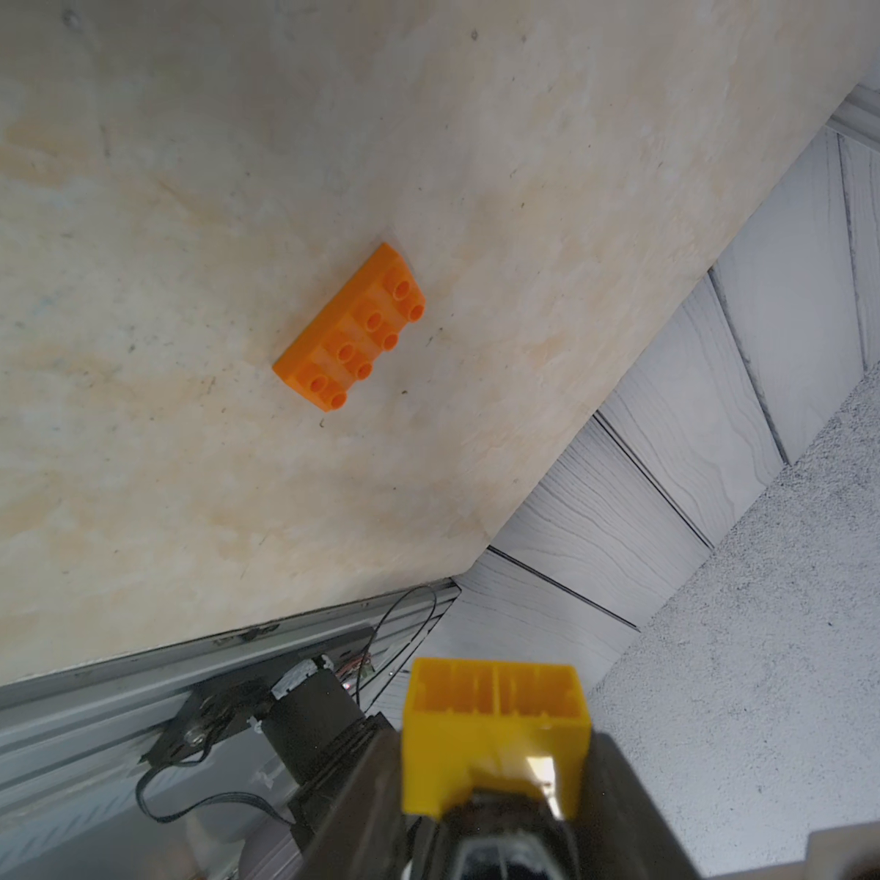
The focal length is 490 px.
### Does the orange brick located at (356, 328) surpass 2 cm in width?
yes

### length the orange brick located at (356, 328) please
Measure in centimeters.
6.3 cm

